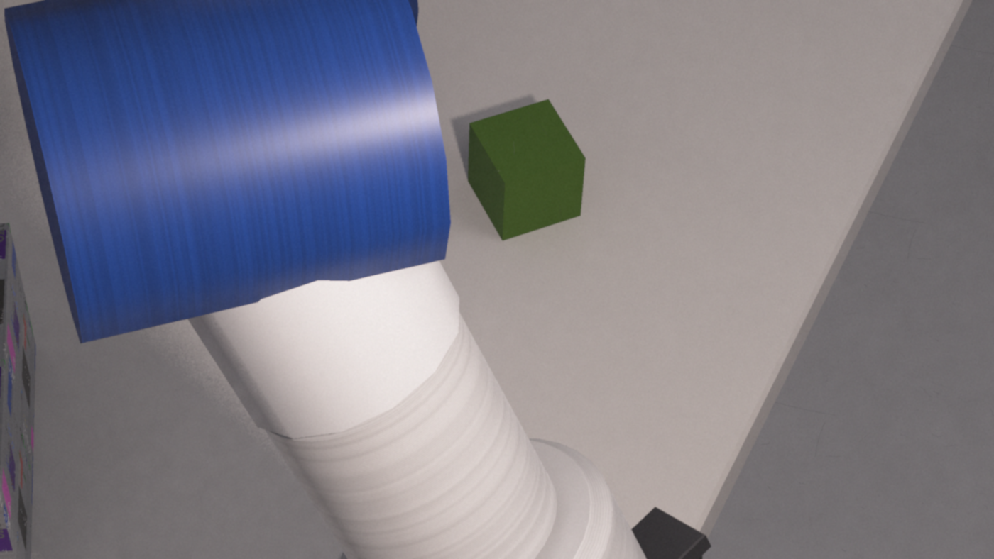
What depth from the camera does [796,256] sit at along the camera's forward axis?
3.026ft

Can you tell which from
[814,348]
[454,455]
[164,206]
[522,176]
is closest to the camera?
[164,206]

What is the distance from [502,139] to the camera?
2.987 ft

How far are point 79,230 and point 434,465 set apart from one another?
0.12 m

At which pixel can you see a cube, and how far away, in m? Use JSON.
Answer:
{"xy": [525, 169], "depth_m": 0.900}

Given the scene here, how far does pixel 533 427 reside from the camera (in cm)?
86.4

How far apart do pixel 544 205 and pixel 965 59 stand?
1206 mm

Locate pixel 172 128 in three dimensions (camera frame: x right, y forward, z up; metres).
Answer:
(-0.071, 0.484, 0.033)

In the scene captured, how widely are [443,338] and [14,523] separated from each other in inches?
11.37

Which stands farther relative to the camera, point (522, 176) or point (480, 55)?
point (480, 55)

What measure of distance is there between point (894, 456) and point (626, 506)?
95.4 cm

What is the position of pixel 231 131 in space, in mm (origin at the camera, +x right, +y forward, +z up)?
(-58, 486, 32)

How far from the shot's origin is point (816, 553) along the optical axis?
66.83 inches

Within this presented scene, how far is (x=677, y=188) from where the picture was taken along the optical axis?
94.4 cm

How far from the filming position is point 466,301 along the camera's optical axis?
902 millimetres

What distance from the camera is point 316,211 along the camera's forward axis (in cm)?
49.7

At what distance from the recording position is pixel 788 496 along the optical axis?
173.0cm

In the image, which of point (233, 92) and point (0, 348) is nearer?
point (233, 92)
